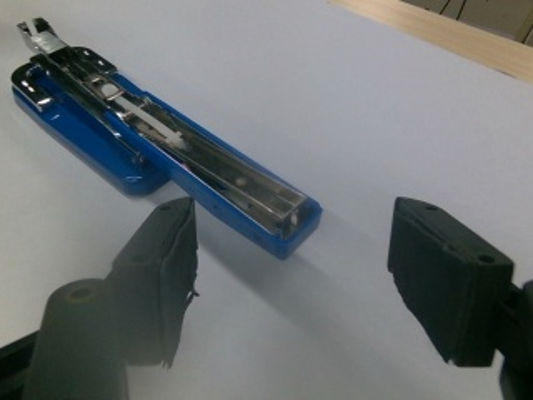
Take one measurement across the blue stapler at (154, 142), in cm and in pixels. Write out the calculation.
Real size ≈ 4.7 cm
Opposite edges: (123, 190), (176, 112)
Size in pixels = √((176 - 123)² + (190 - 112)²) = 94 px
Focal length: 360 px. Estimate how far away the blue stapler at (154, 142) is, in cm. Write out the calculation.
Distance = focal length · real size / size in pixels = 360 · 4.7 / 94 = 18.0 cm
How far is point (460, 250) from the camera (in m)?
0.073
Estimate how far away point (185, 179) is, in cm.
15.3
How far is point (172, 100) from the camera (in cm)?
23.2
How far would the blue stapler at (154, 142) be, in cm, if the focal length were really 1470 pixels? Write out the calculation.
Distance = focal length · real size / size in pixels = 1470 · 4.7 / 94 = 73.5 cm
